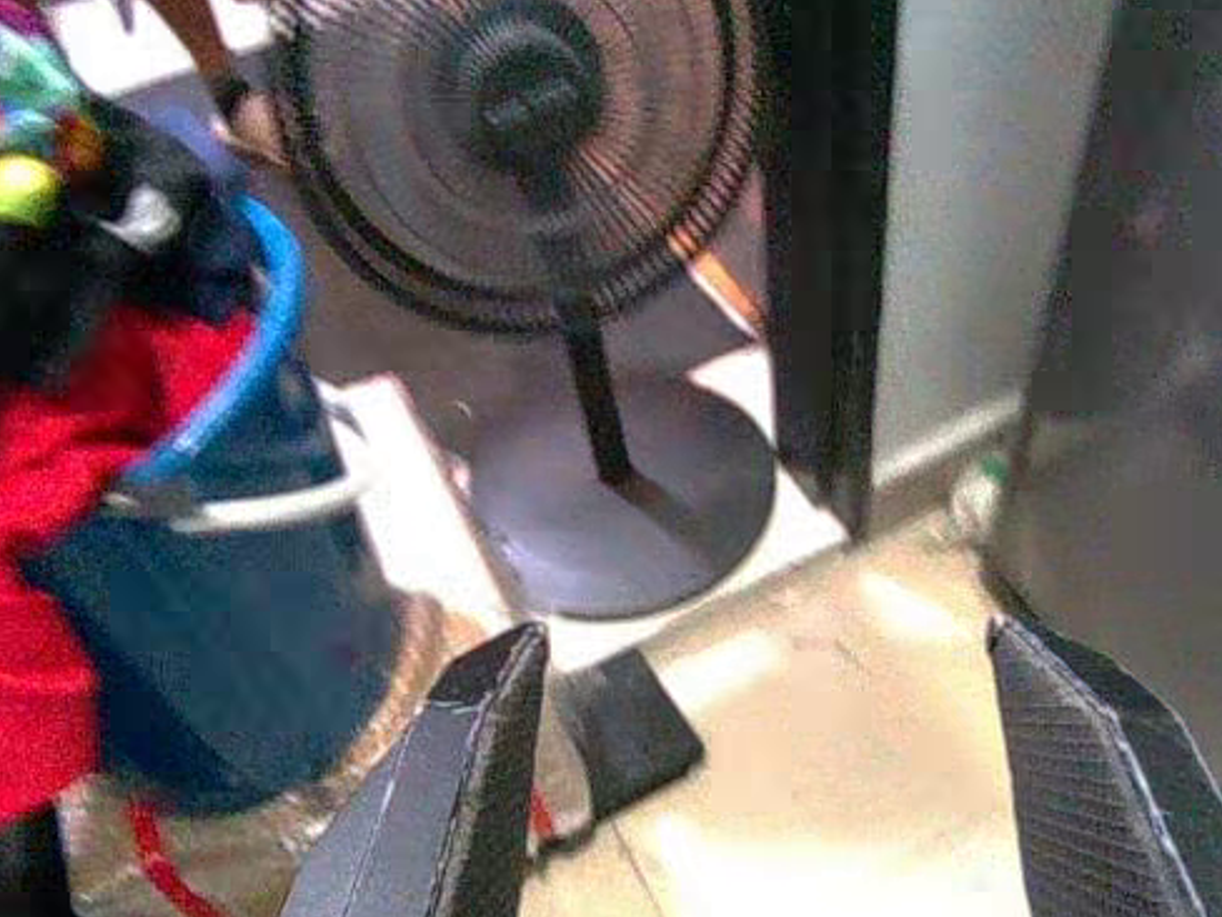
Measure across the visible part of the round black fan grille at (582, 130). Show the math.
True size ≈ 32.0 cm
Edge pixels: (284, 130), (752, 130)
Size in the image = 752 - 284 = 468 px
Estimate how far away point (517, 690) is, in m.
0.096
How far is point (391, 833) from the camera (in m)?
0.077
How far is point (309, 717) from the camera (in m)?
0.580
